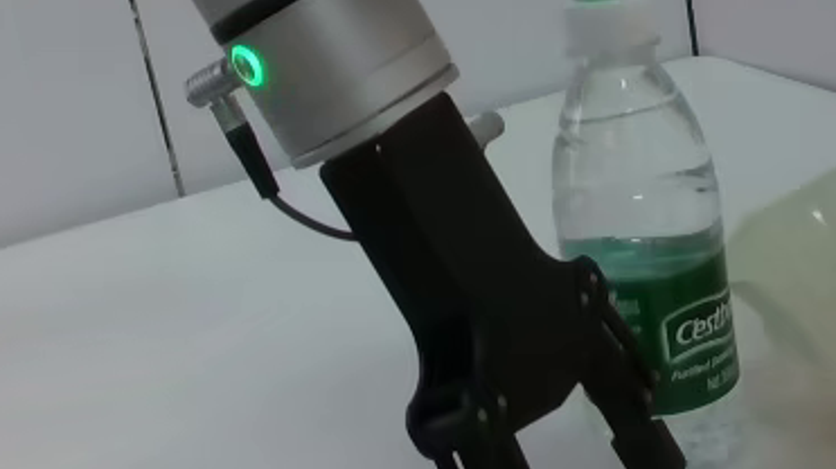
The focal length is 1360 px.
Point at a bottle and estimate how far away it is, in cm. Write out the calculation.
Pixel: (638, 197)
Opposite edges: (563, 241), (721, 221)
Apparent span = sqrt((721 - 563)^2 + (241 - 221)^2) = 159 px
Real span ≈ 5.6 cm
Distance from the camera = focal length * real span / apparent span = 1360 * 5.6 / 159 = 47.9 cm
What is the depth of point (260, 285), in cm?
74.7
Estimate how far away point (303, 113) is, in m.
0.40
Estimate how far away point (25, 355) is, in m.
0.71
